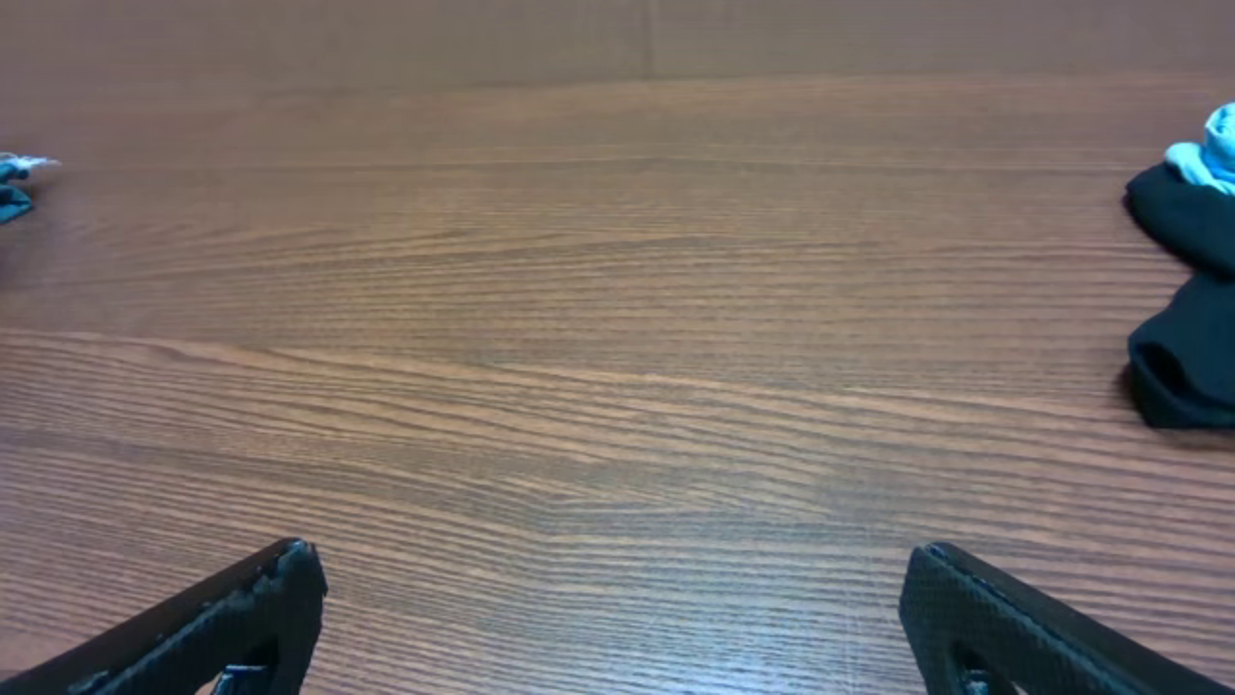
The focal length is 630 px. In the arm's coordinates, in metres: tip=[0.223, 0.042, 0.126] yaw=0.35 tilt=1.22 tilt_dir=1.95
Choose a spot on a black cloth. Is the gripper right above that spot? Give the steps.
Black cloth: at (1207, 338)
Spot straight below the gripper: below the image
Offset right in the image ≈ 0.243 m
Offset up in the image ≈ 0.148 m
Image right, in the arm's axes = (cos(yaw), sin(yaw)) = (cos(0.35), sin(0.35)) = (0.939, 0.343)
Image up, in the arm's axes = (-sin(yaw), cos(yaw)) = (-0.343, 0.939)
Move = offset right × image right + offset up × image up = 0.243 × (0.939, 0.343) + 0.148 × (-0.343, 0.939) = (0.177, 0.222) m
Goal = tip + move = (0.223, 0.042) + (0.177, 0.222) = (0.400, 0.264) m
Distance to move = √(0.177² + 0.222²) = 0.284 m
Lined up (within 0.02 m)? 0.284 ≥ 0.02, so no
